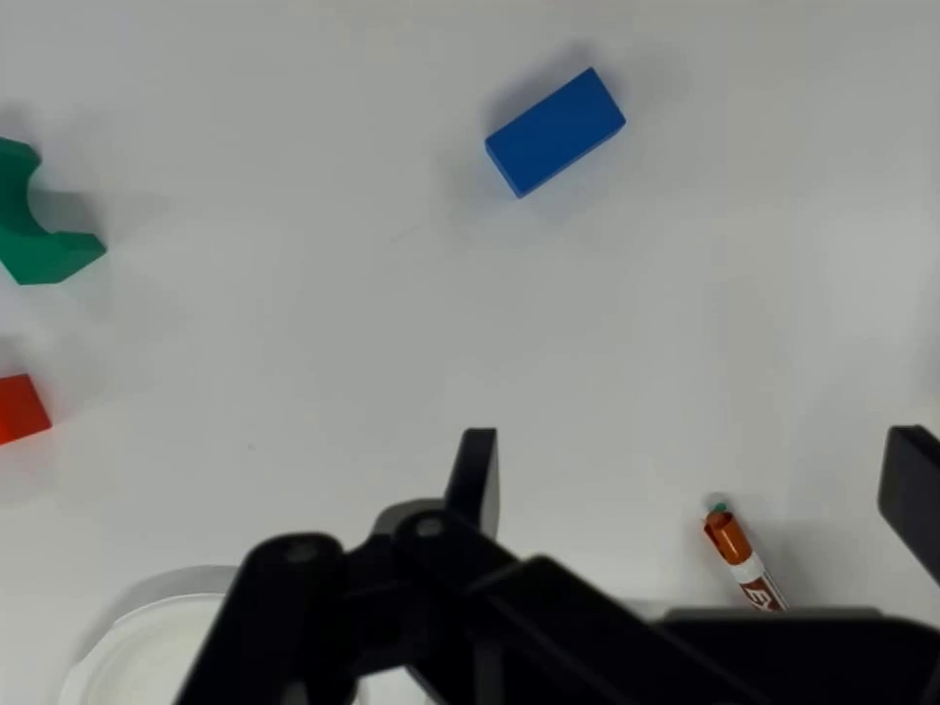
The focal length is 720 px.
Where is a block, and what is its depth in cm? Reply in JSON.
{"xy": [569, 123], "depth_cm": 33.8}
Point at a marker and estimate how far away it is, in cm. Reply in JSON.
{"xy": [722, 527], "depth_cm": 37.7}
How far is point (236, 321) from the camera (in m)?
0.363
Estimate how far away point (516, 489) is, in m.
0.382
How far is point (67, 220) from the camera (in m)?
0.353
